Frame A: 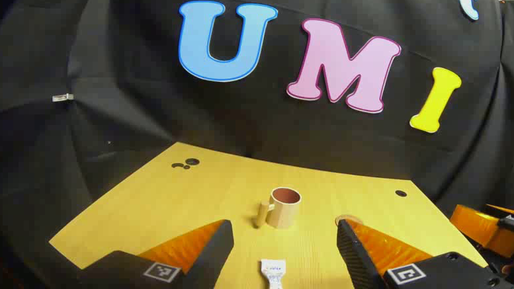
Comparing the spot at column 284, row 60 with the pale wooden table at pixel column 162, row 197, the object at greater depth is the spot at column 284, row 60.
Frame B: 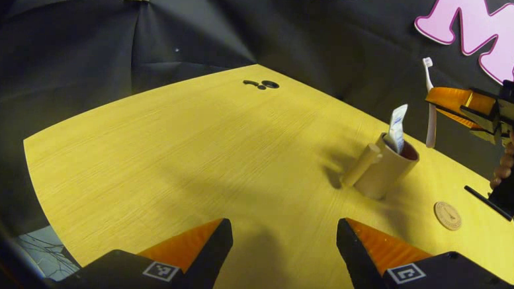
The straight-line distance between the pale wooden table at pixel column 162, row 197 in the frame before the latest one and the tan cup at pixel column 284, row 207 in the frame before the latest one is 33cm.
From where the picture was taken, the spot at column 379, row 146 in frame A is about 72cm away.
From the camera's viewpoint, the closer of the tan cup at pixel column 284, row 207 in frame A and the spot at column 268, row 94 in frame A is the tan cup at pixel column 284, row 207 in frame A.
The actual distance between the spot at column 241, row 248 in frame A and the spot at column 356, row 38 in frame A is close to 74cm.
